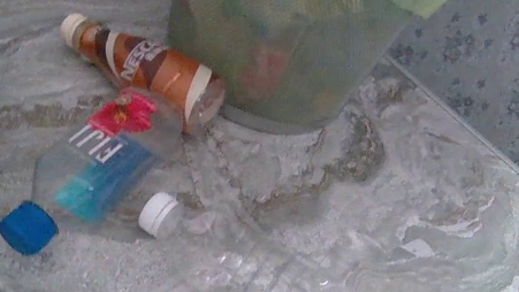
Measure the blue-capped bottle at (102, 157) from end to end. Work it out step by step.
Actual span: about 15.6 cm
Edge pixels: (13, 247), (162, 98)
Apparent span = sqrt((162 - 13)^2 + (247 - 98)^2) = 211 px
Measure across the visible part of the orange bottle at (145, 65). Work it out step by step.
Actual span: about 16.8 cm
Edge pixels: (70, 15), (216, 113)
Apparent span = sqrt((216 - 70)^2 + (113 - 15)^2) = 176 px
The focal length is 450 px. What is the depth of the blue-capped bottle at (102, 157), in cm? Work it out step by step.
Depth = focal length * actual span / apparent span = 450 * 15.6 / 211 = 33.3 cm
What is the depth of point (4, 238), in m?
0.284
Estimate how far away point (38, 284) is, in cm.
30.3
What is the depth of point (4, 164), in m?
0.346
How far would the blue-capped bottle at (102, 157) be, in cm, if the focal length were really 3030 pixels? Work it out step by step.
Depth = focal length * actual span / apparent span = 3030 * 15.6 / 211 = 224.0 cm
